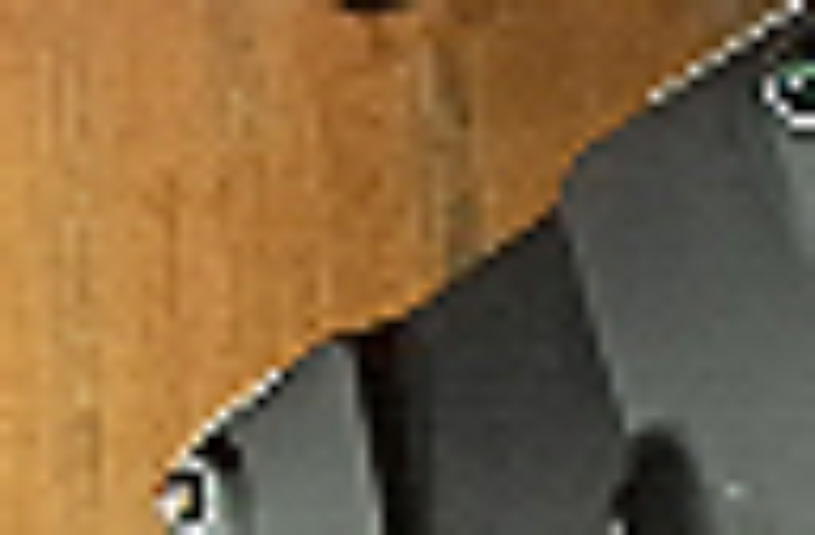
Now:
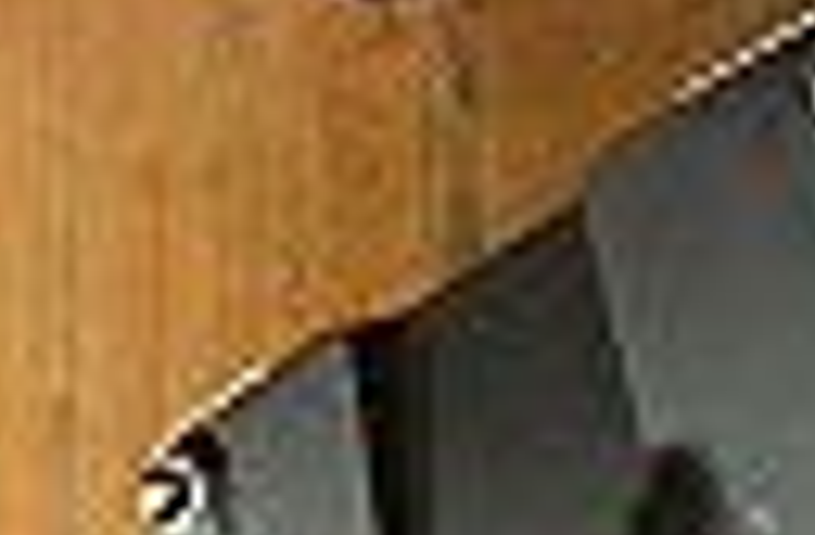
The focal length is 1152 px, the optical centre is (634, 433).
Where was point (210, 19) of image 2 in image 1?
[210, 45]
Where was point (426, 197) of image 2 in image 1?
[424, 205]
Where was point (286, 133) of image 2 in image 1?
[288, 151]
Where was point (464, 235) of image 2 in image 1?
[463, 238]
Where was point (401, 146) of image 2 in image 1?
[398, 158]
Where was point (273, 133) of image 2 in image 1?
[276, 151]
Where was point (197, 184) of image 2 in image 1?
[206, 203]
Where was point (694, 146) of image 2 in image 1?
[663, 150]
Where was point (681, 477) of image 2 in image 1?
[656, 463]
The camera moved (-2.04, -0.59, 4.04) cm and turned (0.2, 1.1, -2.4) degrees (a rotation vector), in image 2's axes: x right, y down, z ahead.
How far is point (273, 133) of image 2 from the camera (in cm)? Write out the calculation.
Same point in image 1: (276, 151)
Lens distortion: small
Corrected for the turn = (276, 151) rotated by (-0.2, -1.1, 2.4) degrees = (264, 138)
Shift in x = 264 − 273 = -9 px, too small to triangulate
Depth by eye ≈ 117.0 cm
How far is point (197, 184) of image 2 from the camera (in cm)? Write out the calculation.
Same point in image 1: (206, 203)
Lens distortion: small
Corrected for the turn = (206, 203) rotated by (-0.2, -1.1, 2.4) degrees = (191, 187)
Shift in x = 191 − 197 = -6 px, too small to triangulate
Depth by eye ≈ 122.9 cm
